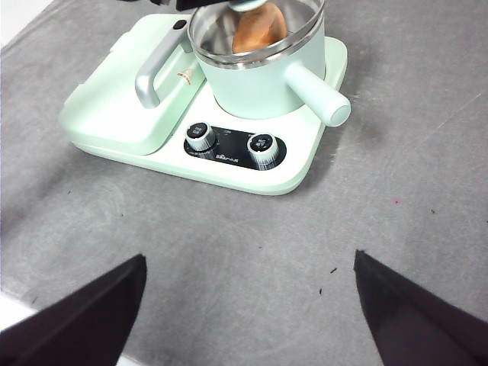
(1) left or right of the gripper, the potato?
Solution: right
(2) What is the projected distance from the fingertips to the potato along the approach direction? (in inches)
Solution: 12.5 inches
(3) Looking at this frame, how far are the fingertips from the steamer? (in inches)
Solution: 11.1 inches
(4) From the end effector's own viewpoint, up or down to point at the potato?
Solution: up
